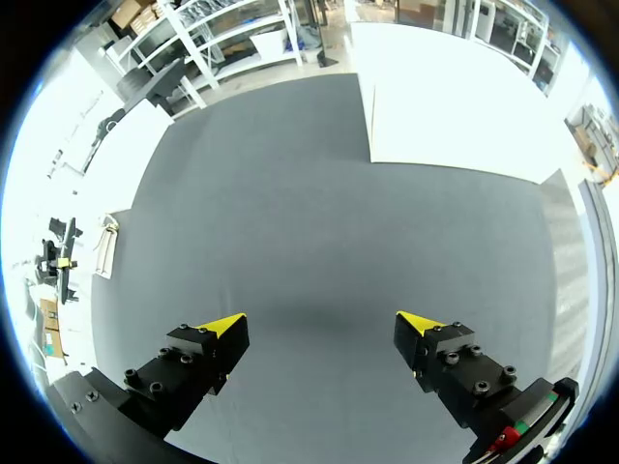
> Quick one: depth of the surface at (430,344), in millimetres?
I'd estimate 67 millimetres.
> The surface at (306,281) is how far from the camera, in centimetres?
Its depth is about 24.0 centimetres.
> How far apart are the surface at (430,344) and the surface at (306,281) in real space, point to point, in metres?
They're about 0.185 metres apart.
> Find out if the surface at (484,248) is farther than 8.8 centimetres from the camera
yes
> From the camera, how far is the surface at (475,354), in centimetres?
Around 5.4 centimetres.
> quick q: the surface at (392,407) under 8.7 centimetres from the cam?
no
